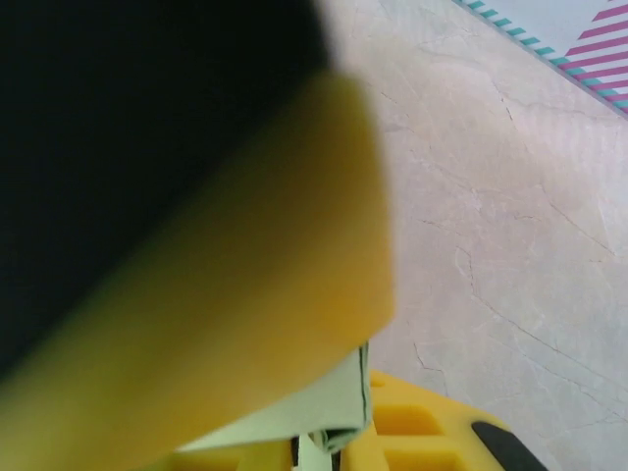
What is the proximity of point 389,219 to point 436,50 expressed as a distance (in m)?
0.129

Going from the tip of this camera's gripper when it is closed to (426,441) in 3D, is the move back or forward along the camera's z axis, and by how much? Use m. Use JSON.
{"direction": "back", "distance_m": 0.035}

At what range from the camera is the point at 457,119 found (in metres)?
0.213

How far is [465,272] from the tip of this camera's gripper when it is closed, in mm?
105

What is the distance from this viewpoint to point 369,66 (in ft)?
0.743

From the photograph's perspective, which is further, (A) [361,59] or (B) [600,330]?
(A) [361,59]

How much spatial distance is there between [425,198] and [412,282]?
0.045m

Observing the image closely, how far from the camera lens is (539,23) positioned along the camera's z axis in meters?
0.262

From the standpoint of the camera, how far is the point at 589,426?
145mm

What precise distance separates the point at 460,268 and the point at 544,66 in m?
0.162

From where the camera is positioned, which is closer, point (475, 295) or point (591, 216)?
point (475, 295)

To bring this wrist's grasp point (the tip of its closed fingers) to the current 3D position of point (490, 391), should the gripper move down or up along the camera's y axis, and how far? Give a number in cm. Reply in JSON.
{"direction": "down", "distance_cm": 2.5}

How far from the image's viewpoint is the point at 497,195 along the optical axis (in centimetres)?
19.1

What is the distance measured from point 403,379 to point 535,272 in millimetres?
81

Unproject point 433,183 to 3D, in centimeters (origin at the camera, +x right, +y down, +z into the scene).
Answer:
(6.1, -2.6, 19.1)

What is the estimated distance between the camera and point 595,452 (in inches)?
5.56

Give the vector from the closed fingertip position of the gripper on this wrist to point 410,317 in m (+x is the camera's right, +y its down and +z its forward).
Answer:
(0.040, -0.002, 0.066)

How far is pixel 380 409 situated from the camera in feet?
0.226

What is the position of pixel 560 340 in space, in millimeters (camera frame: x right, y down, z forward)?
(105, 43, 160)

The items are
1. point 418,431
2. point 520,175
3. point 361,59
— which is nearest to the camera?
point 418,431

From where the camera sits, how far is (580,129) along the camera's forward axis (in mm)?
219

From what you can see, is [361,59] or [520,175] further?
[361,59]

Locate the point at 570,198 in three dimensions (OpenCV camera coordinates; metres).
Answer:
(0.133, -0.019, 0.195)

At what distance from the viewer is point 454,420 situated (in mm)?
63

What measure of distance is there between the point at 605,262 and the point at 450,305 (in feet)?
0.272

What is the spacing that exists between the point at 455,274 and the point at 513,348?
1.47 inches

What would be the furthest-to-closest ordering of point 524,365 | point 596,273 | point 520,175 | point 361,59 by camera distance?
point 361,59 > point 520,175 > point 596,273 > point 524,365
